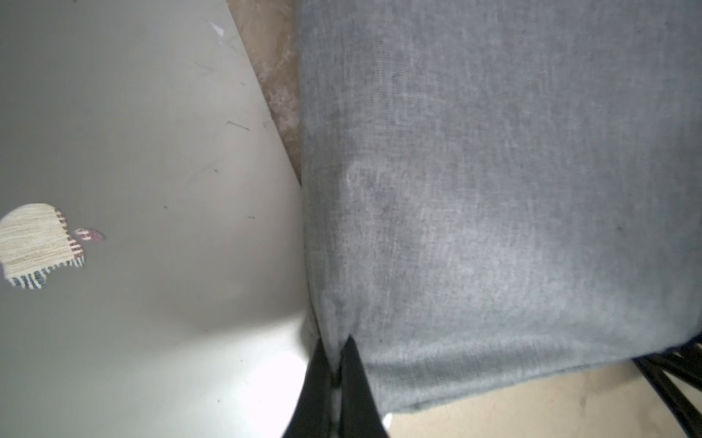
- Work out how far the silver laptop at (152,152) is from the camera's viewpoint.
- 10.3 cm
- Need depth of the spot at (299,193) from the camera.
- 11.4 cm
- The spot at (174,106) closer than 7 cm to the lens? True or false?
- false
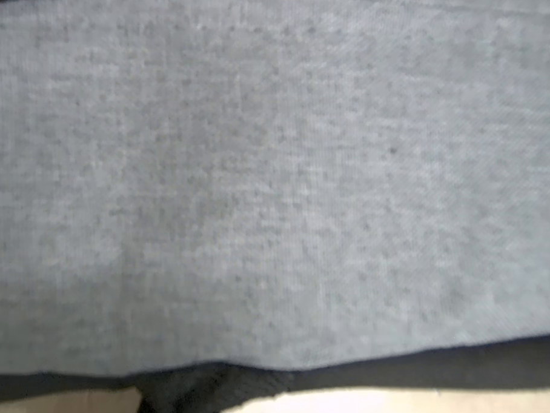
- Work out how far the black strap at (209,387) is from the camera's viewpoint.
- 8.6 cm
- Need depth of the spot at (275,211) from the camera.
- 9.1 cm
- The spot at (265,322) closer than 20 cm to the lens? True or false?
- true
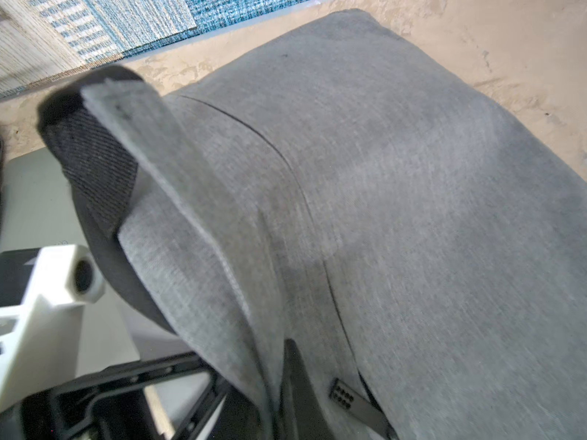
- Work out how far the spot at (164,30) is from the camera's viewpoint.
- 36.2 cm
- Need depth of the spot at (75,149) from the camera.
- 6.6 cm
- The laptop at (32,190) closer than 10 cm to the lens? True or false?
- false
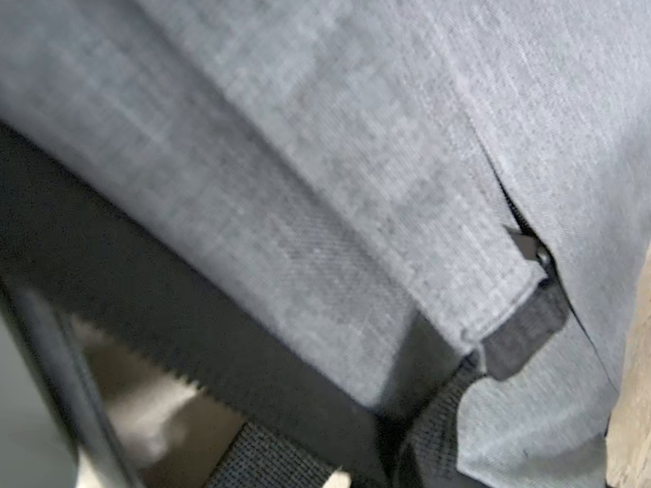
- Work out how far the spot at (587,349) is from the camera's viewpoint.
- 16.2 cm
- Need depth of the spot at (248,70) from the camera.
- 6.6 cm
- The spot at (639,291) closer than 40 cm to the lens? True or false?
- true
